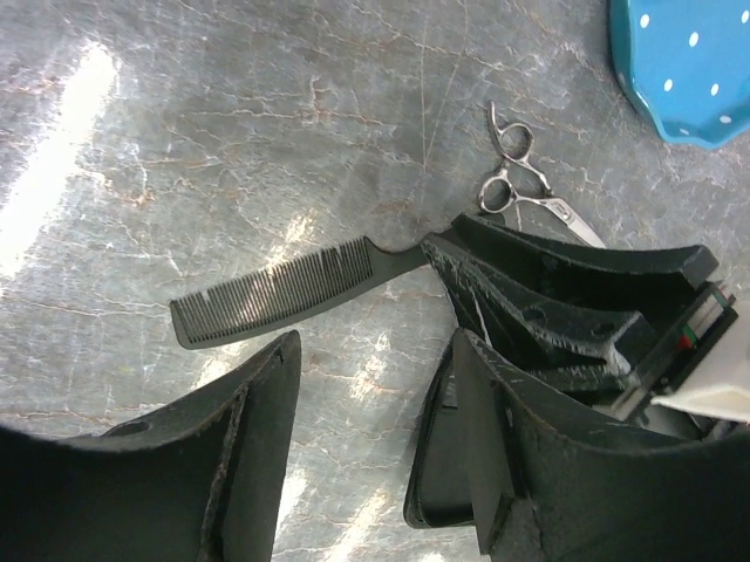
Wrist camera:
- fingertip advance needed to reach the thin black comb: 73 mm
- the thin black comb sideways distance from gripper: left: 63 mm
